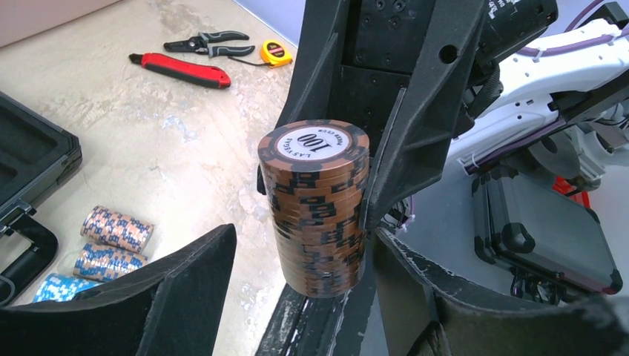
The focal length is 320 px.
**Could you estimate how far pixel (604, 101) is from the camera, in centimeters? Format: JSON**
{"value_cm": 37.8}

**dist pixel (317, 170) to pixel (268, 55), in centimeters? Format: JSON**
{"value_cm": 61.1}

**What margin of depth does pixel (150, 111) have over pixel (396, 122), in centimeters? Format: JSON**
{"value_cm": 37.1}

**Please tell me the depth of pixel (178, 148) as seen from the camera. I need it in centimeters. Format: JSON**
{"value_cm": 49.6}

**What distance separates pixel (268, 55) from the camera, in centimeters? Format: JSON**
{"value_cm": 64.9}

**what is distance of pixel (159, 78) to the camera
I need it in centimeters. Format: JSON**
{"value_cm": 53.0}

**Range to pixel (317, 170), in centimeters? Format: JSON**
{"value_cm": 10.0}

